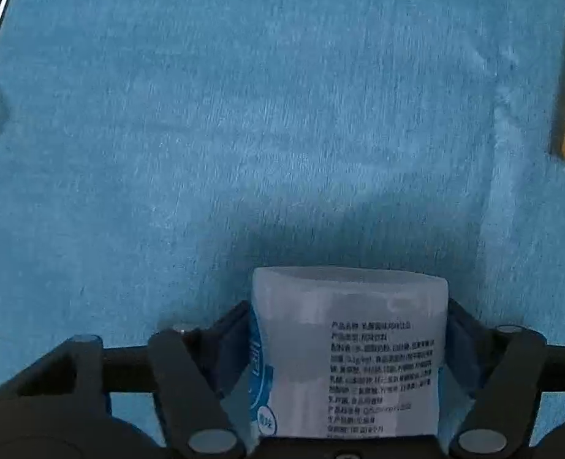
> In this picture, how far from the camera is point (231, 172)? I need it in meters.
0.170 meters
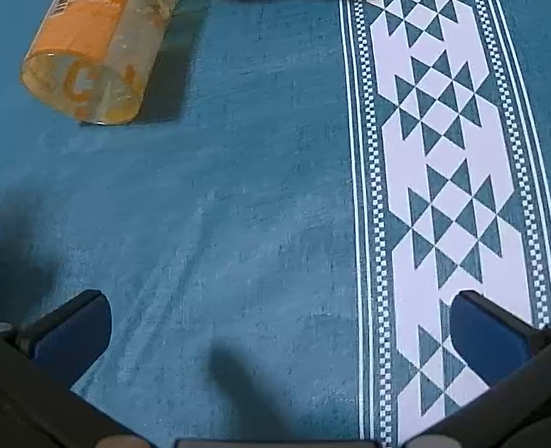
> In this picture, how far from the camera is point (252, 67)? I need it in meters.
0.232 meters
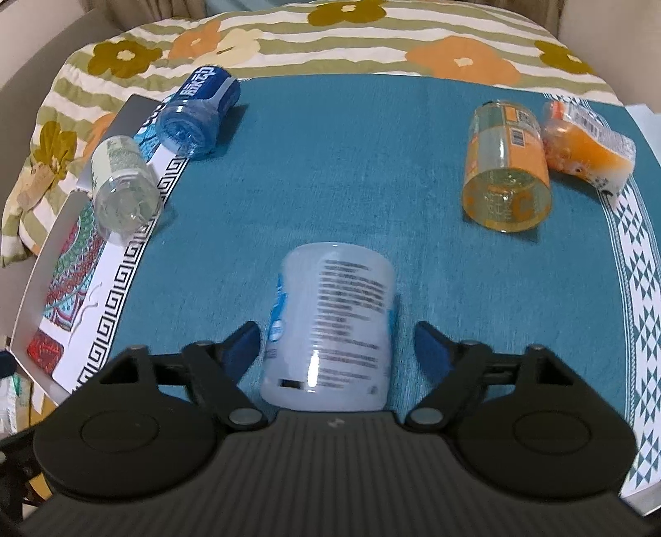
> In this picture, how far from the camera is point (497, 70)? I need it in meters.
0.572 meters
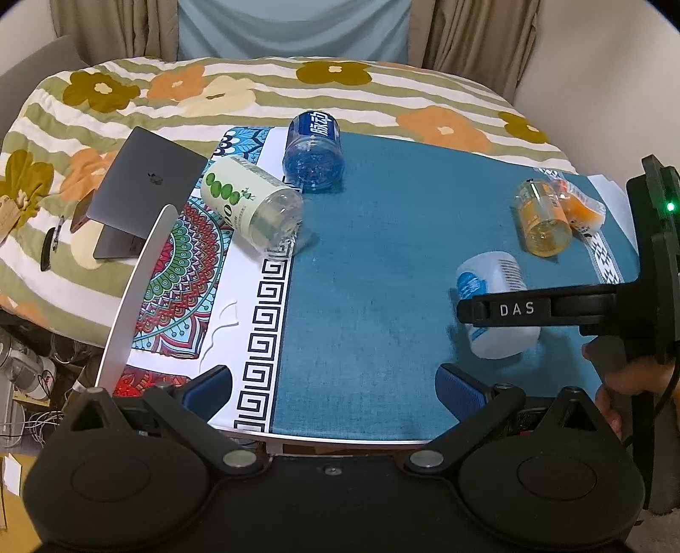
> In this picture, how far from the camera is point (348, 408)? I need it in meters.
0.226 meters
